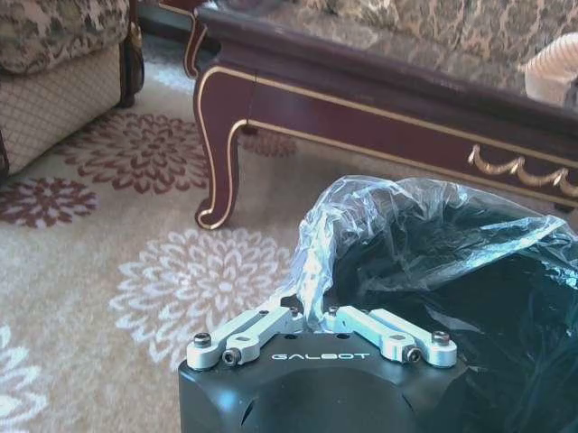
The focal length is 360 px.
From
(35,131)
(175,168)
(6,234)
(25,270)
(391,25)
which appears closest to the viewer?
(25,270)

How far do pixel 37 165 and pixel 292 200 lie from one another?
2.382 ft

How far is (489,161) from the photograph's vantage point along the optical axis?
793mm

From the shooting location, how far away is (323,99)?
2.392 ft

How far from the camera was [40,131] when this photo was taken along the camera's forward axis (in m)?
0.897

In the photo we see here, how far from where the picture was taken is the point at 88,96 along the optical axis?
1088 millimetres

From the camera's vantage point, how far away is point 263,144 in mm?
1442

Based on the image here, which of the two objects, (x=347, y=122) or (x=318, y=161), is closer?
(x=347, y=122)

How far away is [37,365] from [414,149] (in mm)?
809

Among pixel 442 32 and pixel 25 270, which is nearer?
pixel 25 270

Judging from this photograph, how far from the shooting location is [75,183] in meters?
0.944

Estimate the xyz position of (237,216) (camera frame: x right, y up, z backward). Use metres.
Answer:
(-0.150, 0.013, -1.004)

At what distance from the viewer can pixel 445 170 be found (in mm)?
806

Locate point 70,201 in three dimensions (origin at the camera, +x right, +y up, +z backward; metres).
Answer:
(-0.549, 0.050, -0.884)

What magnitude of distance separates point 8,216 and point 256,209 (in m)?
0.597

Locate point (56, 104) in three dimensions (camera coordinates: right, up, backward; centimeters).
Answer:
(-62.1, 31.3, -93.6)

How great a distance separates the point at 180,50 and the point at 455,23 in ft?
5.663

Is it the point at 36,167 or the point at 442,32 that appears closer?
the point at 36,167

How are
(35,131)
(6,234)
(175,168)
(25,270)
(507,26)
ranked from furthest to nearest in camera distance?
(507,26) > (175,168) > (35,131) > (6,234) > (25,270)

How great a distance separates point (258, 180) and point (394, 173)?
2.041ft

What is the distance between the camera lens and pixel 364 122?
75.3cm

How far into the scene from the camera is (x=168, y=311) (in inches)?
27.43

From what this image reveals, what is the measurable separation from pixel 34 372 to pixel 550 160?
3.510 feet
